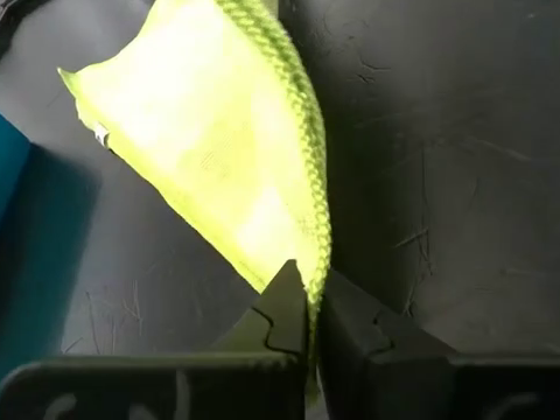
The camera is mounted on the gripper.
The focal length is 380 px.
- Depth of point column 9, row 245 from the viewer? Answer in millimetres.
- 253 mm.
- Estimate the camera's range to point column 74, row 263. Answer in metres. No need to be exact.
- 0.21 m.
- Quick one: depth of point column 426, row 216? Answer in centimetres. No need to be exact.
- 14 cm.
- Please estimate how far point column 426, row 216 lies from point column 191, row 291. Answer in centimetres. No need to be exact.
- 10 cm.
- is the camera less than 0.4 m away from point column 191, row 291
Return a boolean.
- True
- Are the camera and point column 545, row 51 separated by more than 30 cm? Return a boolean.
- False
